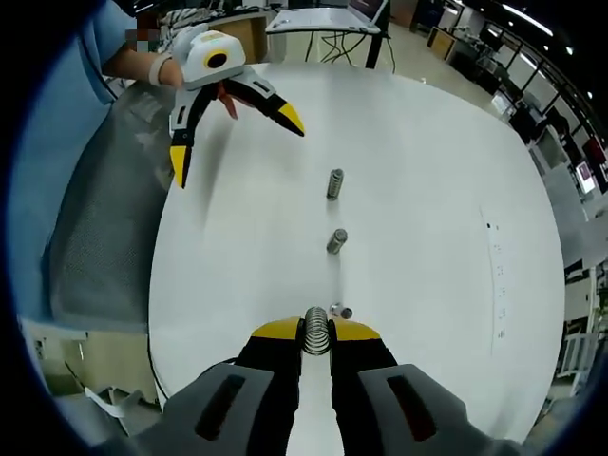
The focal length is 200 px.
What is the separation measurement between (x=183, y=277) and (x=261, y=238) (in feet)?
0.406

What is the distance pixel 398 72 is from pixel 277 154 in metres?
2.704

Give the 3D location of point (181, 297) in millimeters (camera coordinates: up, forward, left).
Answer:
(-87, 219, 175)

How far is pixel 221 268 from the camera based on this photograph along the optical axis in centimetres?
23.6

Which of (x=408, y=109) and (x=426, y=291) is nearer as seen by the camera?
(x=426, y=291)

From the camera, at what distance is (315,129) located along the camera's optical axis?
318mm

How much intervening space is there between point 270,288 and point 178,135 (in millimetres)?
211

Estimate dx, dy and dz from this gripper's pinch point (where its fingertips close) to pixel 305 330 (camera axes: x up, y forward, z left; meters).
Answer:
(0.005, -0.017, 0.008)

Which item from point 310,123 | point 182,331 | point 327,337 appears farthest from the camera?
point 310,123

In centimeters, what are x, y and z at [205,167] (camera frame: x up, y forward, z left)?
(10.6, 28.3, 17.4)

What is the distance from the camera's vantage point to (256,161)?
289 mm

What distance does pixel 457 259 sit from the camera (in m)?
0.256

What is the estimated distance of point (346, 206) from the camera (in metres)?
0.272

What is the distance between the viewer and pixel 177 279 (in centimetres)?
22.6

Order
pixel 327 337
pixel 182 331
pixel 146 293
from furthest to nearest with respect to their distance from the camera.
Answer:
pixel 146 293 > pixel 182 331 > pixel 327 337

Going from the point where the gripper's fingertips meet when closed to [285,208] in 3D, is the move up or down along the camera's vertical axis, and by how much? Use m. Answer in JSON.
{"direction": "up", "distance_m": 0.094}

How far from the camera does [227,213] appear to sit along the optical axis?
26.0 cm

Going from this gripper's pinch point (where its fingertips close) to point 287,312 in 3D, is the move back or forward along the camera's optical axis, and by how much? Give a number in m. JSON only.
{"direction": "forward", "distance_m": 0.099}

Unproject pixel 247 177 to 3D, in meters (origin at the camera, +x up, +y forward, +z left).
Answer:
(0.082, 0.280, 0.096)

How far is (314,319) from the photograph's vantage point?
4.67 inches

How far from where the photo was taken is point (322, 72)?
15.64 inches

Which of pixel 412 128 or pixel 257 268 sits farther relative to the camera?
pixel 412 128

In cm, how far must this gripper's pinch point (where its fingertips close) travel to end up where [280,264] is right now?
12.7

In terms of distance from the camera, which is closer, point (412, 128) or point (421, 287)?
point (421, 287)

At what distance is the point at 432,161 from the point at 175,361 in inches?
21.11

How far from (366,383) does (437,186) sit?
0.343 meters

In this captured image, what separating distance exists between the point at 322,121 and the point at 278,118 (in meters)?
0.138
